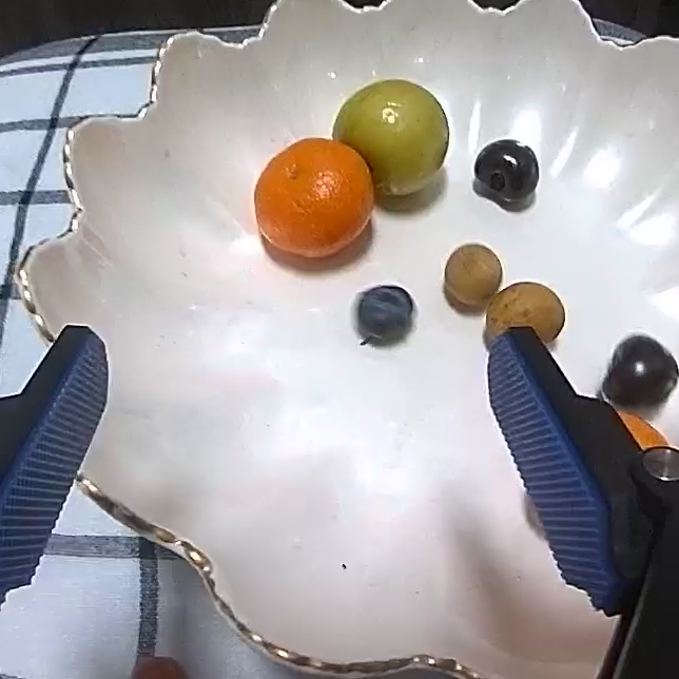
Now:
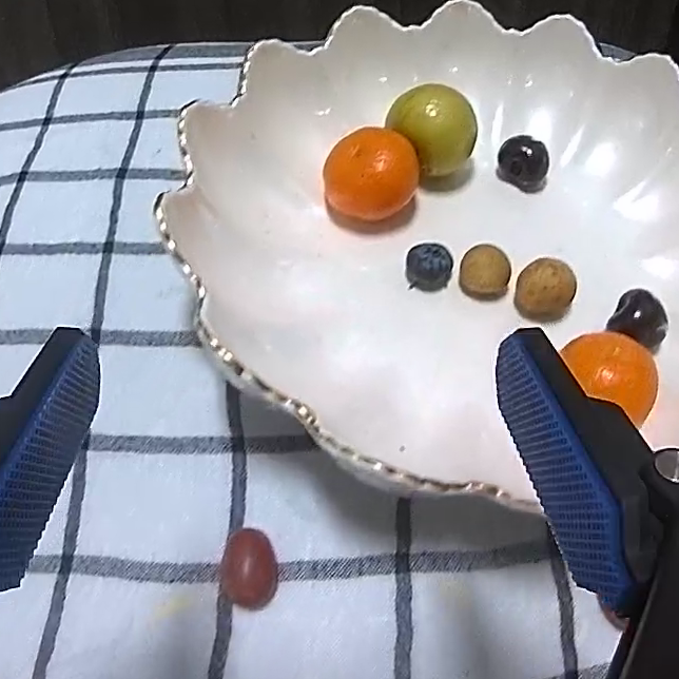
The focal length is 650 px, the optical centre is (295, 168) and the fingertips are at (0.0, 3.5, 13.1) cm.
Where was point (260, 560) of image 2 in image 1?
out of view
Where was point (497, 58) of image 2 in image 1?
[473, 44]
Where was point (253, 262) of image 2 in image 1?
[160, 315]
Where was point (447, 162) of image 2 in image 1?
[411, 178]
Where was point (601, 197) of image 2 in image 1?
[603, 215]
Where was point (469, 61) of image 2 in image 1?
[439, 49]
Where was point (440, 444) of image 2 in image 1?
[391, 561]
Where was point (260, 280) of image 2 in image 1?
[169, 340]
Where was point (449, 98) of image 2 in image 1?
[412, 97]
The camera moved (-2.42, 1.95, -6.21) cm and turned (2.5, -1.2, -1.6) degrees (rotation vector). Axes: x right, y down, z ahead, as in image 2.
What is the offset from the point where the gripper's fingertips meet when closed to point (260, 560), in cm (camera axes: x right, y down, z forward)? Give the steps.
Match in image 1: out of view, so can't triangulate
Estimated depth ≈ 18.9 cm
Right of the camera ≈ -1.2 cm
Down from the camera ≈ 13.2 cm
From the fingertips = (right, down, depth) − fingertips = (-1.2, 13.2, 18.9) − (0.0, 3.5, 13.1) = (-1.2, 9.7, 5.8) cm
Is that point where the fingertips would close? no
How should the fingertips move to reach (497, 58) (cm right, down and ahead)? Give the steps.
Match in image 1: (473, 44)
Lens distortion: small
Corrected for the turn = (473, 44) rotated by (-2.5, 1.2, 1.6) degrees = (489, 78)
Parallax in y = 78 − 58 = 20 px
Pixels from centre = 78 − 168 = -90 px
Depth = (focal length × move down − pixels from centre × move ahead) / parallax = (650 × 1.95 − (-90) × (-6.21)) / 20 = (1267.5 − 558.9) / 20 = 708.6 / 20 = 35.4 cm
Right of the camera ≈ 11.5 cm
Down from the camera ≈ -6.3 cm
From the fingertips = (right, down, depth) − fingertips = (11.5, -6.3, 35.4) − (0.0, 3.5, 13.1) = (11.5, -9.8, 22.3) cm
Is that point where the fingertips would close? no
